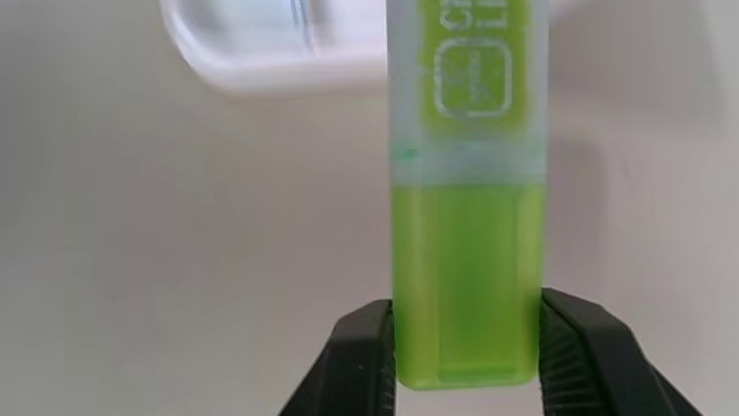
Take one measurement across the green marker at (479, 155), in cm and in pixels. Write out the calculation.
Physical span ≈ 2.4 cm
Endpoints: (392, 155), (545, 155)
Span in pixels = 545 - 392 = 153 px
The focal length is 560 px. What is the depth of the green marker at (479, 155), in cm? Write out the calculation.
Depth = focal length × physical span / span in pixels = 560 × 2.4 / 153 = 8.8 cm
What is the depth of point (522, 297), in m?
0.09
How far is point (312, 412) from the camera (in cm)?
6.6
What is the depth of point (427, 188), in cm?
8.7
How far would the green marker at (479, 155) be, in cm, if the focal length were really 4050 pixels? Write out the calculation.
Depth = focal length × physical span / span in pixels = 4050 × 2.4 / 153 = 63.5 cm
